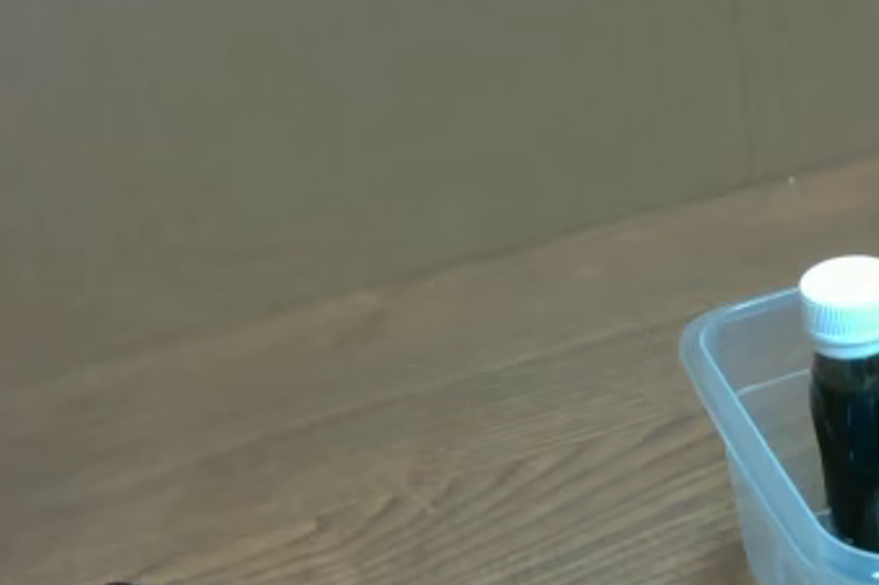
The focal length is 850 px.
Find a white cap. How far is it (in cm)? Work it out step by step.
Pixel: (851, 284)
Opposite edges: (846, 256), (859, 356)
Size in pixels = sqrt((859 - 846)**2 + (356 - 256)**2) = 101 px
True size ~ 3.3 cm
Depth = focal length * true size / size in pixels = 850 * 3.3 / 101 = 27.8 cm
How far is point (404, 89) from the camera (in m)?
0.558
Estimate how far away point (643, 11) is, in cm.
56.2
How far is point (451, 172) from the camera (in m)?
0.591
